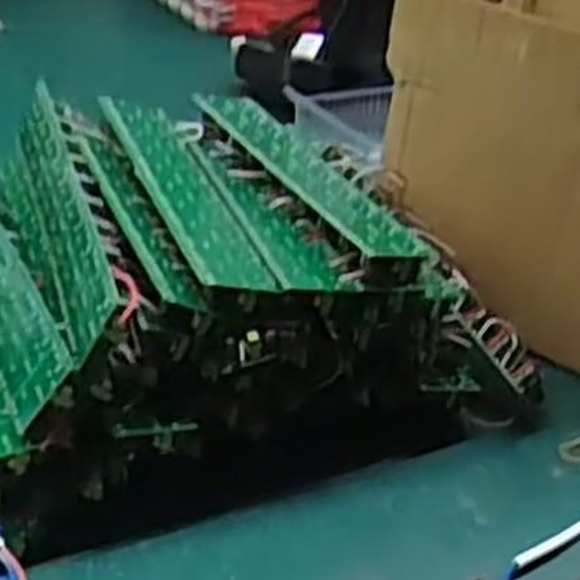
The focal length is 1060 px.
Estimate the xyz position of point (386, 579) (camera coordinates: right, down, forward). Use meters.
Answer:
(0.042, 0.126, 0.450)

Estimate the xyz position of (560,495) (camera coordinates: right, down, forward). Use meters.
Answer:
(0.133, 0.101, 0.509)

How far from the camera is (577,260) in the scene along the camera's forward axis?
1.872 ft

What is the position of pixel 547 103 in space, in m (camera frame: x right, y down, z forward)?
(0.133, -0.095, 0.548)

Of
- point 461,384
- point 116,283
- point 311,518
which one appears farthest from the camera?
point 461,384

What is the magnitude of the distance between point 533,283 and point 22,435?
0.297m

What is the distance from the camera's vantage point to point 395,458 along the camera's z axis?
1.786 feet

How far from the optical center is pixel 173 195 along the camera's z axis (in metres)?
0.522

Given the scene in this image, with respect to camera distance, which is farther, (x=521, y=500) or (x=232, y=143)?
(x=232, y=143)

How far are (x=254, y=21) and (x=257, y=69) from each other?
7.01 inches

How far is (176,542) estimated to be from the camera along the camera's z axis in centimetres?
46.8

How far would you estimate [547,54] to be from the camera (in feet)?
1.772

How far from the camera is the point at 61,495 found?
0.455 metres

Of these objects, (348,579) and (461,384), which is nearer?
(348,579)

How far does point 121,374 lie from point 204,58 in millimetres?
749

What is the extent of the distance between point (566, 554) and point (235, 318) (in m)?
0.187

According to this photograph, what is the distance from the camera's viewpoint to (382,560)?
18.17 inches

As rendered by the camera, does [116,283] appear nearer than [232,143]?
Yes

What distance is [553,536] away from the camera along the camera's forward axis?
476 mm

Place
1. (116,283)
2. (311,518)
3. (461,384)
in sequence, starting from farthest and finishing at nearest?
(461,384) > (311,518) > (116,283)

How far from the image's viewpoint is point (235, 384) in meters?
0.504

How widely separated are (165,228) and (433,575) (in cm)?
19.9

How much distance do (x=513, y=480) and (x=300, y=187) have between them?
18.2cm
